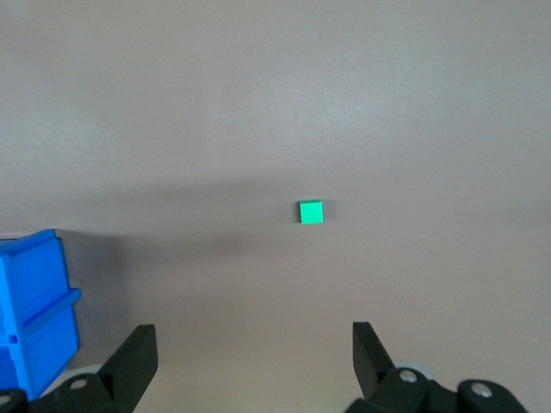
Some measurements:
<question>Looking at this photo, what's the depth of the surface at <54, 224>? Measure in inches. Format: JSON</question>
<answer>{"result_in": 23.5}</answer>
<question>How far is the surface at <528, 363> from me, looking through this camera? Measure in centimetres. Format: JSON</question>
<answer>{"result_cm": 63.5}</answer>
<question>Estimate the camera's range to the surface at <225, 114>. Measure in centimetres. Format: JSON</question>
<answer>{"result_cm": 55.5}</answer>
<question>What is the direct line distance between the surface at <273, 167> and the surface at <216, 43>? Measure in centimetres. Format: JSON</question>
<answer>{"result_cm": 21.9}</answer>
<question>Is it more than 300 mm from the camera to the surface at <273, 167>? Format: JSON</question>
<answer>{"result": true}</answer>
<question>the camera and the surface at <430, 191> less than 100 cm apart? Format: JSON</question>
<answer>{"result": true}</answer>
